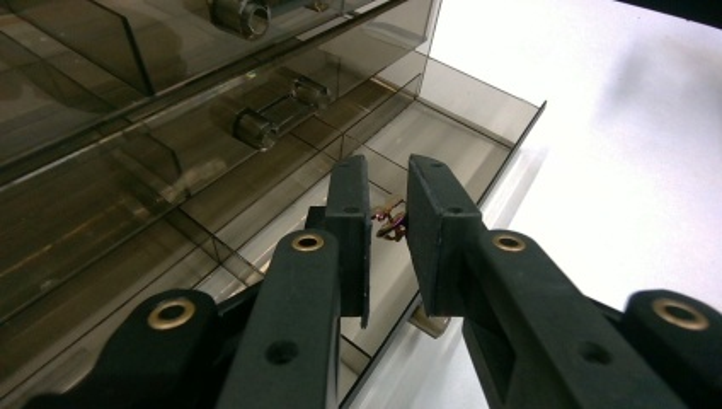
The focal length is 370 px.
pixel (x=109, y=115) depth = 7.9 cm
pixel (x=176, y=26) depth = 8.1 cm
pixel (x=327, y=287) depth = 6.4 cm
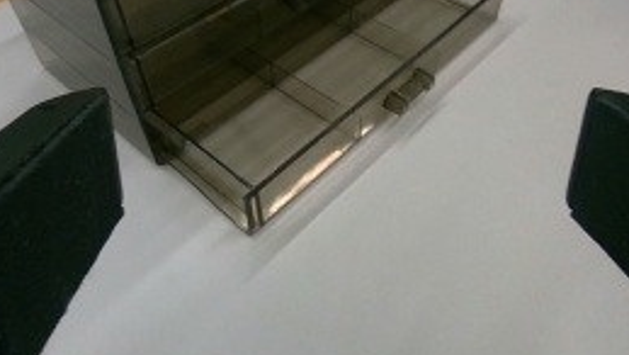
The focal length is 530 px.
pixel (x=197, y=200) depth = 26.8 cm
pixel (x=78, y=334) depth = 22.5 cm
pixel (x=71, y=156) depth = 7.8 cm
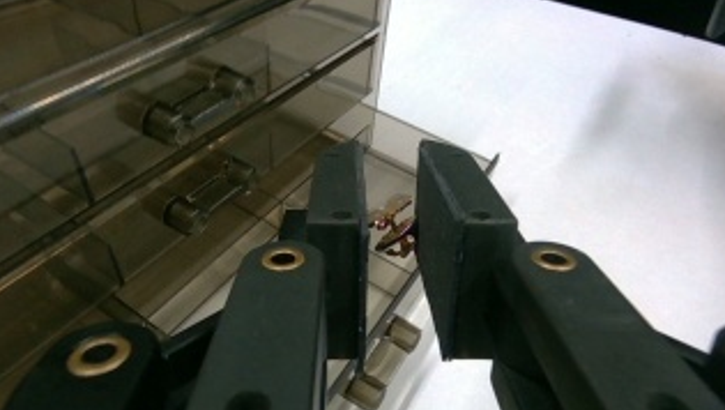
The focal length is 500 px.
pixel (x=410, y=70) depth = 35.4 cm
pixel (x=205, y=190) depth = 16.5 cm
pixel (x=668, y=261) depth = 23.7 cm
